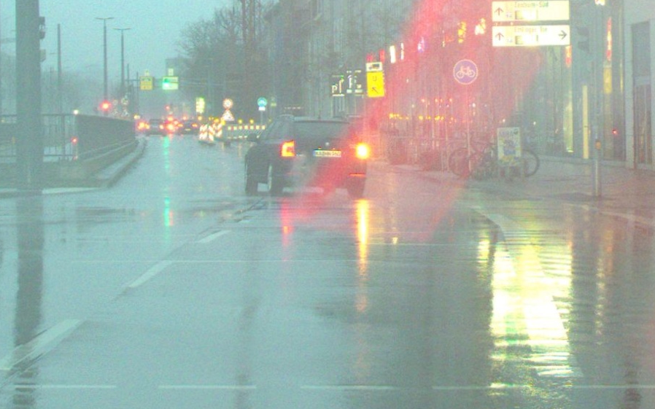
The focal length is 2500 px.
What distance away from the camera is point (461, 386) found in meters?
56.8

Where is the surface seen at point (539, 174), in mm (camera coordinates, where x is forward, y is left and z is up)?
(56858, -4811, 669)

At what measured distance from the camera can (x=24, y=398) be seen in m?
12.8

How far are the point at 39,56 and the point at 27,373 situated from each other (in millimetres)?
32207

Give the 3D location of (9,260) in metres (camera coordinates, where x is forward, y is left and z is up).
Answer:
(33.23, 4.22, -0.74)

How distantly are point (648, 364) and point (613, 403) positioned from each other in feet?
3.85

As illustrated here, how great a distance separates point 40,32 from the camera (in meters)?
45.5

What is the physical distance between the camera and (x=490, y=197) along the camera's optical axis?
57000mm

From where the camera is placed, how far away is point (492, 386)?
56761mm

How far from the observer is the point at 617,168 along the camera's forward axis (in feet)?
186

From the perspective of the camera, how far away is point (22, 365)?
562 inches

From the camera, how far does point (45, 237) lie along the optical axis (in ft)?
110

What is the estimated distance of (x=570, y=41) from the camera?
5667 cm

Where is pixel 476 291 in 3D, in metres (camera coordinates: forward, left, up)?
(57.04, -3.40, -1.99)
